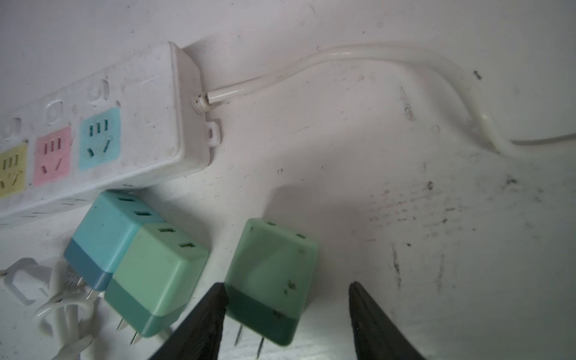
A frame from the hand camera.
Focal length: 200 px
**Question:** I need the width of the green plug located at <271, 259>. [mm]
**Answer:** Around 41 millimeters

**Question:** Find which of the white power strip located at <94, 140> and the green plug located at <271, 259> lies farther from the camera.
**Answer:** The white power strip

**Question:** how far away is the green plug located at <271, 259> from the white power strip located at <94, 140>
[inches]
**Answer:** Around 5.3 inches

